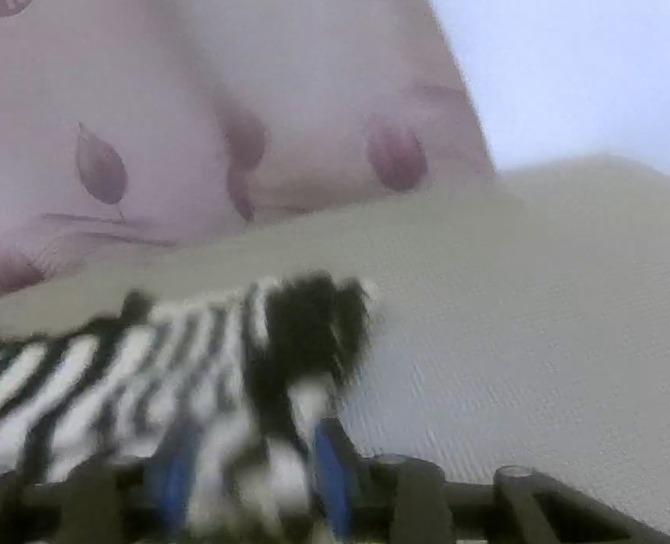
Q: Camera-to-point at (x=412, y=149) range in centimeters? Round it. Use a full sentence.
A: Relative to the camera, the point at (x=412, y=149) sits at a depth of 57 cm.
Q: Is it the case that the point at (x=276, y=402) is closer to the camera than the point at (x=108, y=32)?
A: Yes
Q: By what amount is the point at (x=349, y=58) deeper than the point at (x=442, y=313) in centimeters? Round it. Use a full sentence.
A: Measured from the camera, the point at (x=349, y=58) sits behind the point at (x=442, y=313) by 18 cm.
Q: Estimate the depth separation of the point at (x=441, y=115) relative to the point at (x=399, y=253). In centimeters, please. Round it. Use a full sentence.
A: In this image, the point at (x=441, y=115) is behind the point at (x=399, y=253) by roughly 12 cm.
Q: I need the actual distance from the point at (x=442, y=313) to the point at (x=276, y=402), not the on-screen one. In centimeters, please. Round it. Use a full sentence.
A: The point at (x=276, y=402) lies at a distance from the point at (x=442, y=313) of about 14 cm.
